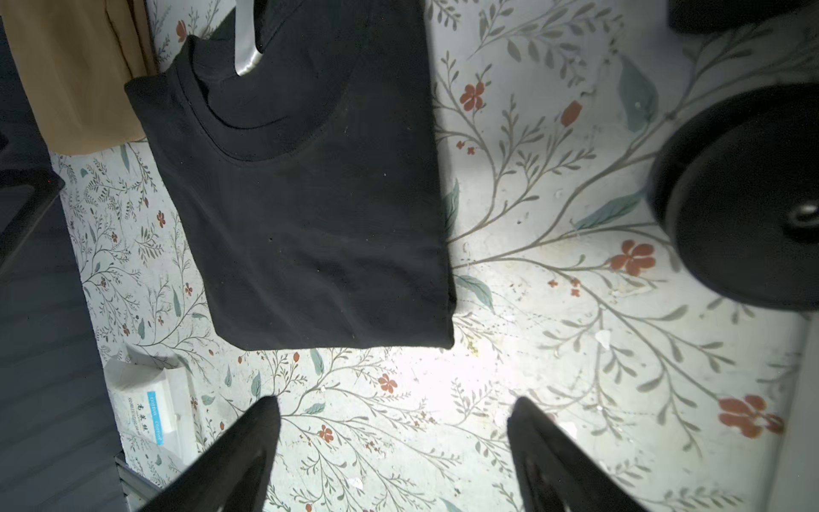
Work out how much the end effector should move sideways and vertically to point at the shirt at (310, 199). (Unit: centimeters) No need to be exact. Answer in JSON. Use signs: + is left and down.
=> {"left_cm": 5, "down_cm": -3}
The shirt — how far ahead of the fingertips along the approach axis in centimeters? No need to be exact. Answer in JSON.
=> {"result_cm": 12}
